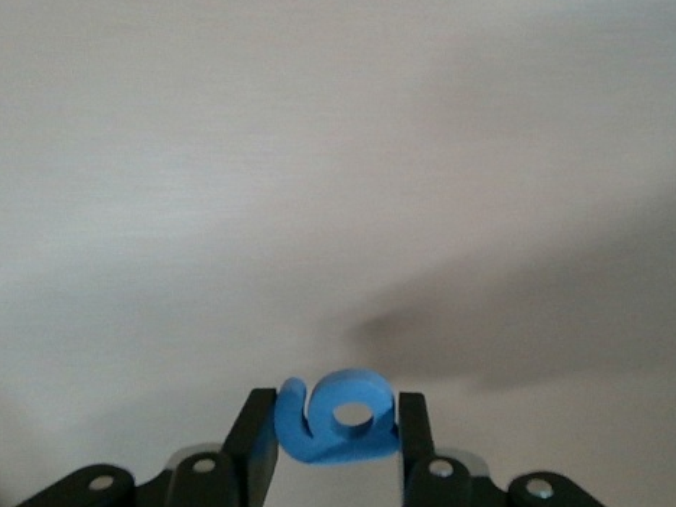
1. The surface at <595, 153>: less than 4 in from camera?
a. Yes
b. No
b
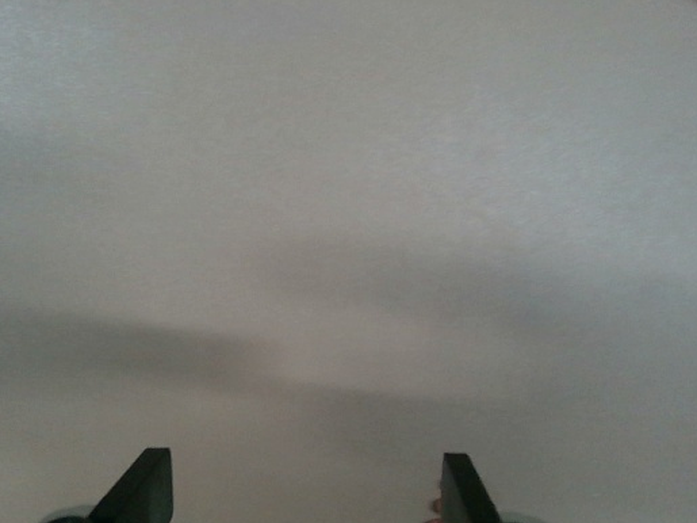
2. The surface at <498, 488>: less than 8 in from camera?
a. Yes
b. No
b
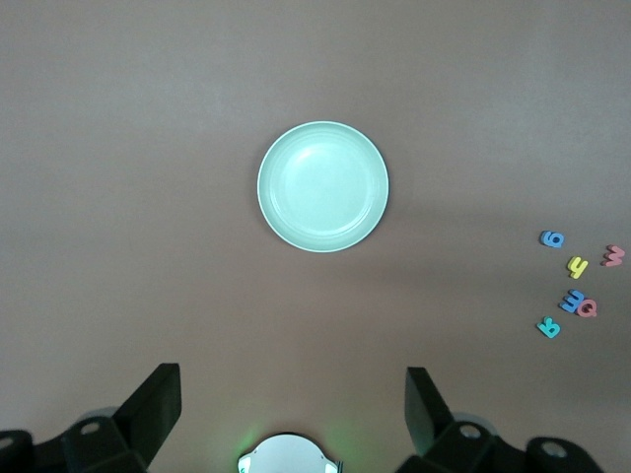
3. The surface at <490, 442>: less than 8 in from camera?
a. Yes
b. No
a
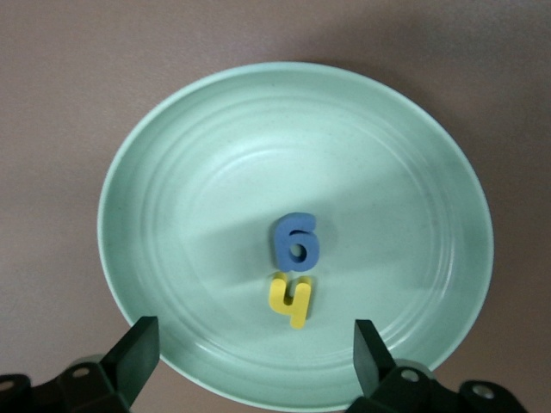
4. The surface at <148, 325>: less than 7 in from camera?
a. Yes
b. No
a
